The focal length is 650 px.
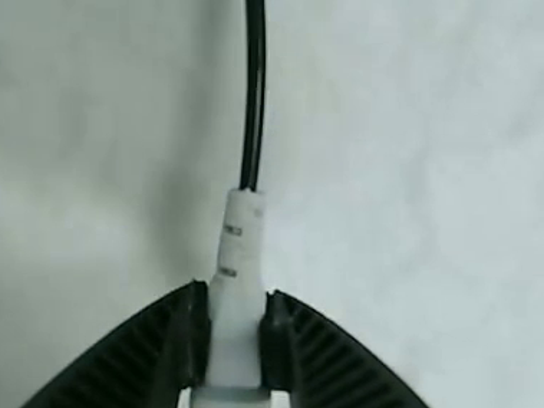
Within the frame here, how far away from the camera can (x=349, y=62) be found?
0.407 ft

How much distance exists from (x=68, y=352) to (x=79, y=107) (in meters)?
0.060

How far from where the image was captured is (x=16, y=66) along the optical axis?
0.410 feet

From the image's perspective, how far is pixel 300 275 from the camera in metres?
0.143

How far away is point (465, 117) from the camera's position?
0.422 feet

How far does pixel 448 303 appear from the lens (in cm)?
14.6

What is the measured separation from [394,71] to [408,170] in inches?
0.80

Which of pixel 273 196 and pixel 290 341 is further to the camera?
pixel 273 196

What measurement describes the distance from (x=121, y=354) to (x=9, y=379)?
0.063 metres

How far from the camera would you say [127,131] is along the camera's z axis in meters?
0.130

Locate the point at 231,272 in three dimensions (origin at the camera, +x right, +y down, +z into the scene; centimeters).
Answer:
(-0.8, 1.3, 12.2)

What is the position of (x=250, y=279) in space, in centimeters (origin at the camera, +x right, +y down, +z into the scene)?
(-0.4, 1.4, 12.2)

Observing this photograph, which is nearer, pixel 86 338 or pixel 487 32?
pixel 487 32

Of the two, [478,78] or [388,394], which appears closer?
[388,394]

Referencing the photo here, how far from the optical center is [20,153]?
132mm

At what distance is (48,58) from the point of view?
124 millimetres

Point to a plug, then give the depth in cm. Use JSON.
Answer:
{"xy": [233, 250], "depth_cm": 12.1}
